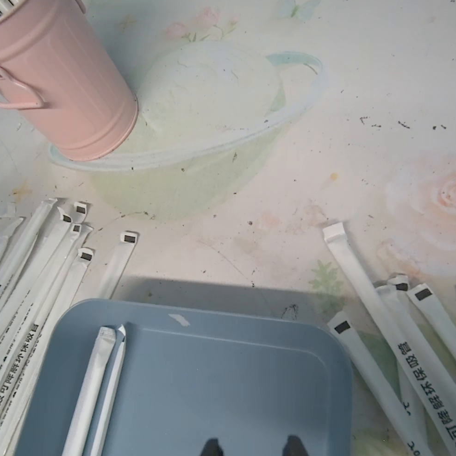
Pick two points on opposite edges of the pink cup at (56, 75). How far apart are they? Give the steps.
Real size ≈ 9.4 cm
Endpoints: (1, 107), (105, 49)
Size in pixels = sqrt((105 - 1)^2 + (107 - 49)^2) = 119 px
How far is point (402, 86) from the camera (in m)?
0.265
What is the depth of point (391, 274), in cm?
21.6
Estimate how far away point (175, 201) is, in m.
0.272
